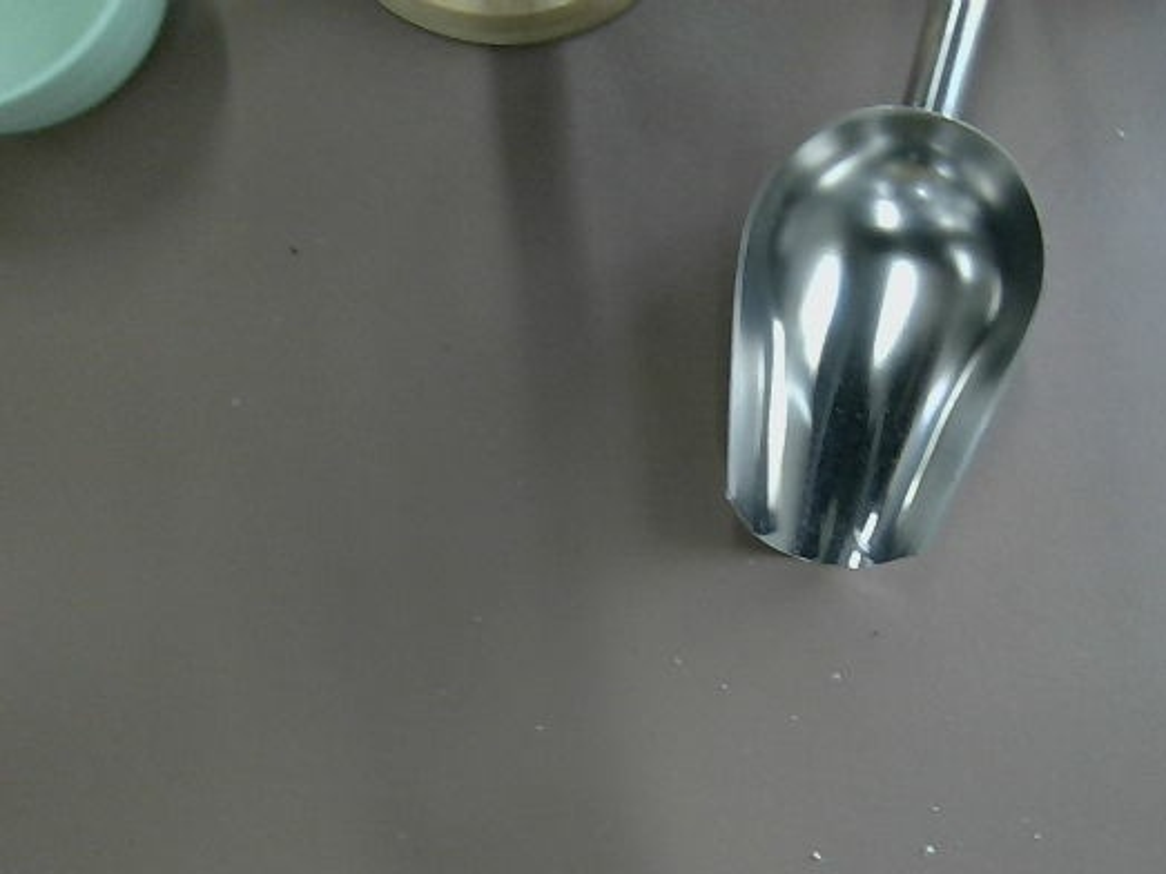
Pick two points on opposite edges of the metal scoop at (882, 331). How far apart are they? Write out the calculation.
Actual size ≈ 17.1 cm
Edge pixels: (853, 567), (917, 61)
Size in pixels = sqrt((917 - 853)^2 + (567 - 61)^2) = 510 px
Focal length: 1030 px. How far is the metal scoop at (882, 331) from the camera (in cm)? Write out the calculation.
Distance = focal length * actual size / size in pixels = 1030 * 17.1 / 510 = 34.5 cm
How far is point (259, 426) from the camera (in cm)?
37.0
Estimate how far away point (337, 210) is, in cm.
37.3
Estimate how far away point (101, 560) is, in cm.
36.8
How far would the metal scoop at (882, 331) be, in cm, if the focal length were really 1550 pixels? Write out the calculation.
Distance = focal length * actual size / size in pixels = 1550 * 17.1 / 510 = 52.0 cm
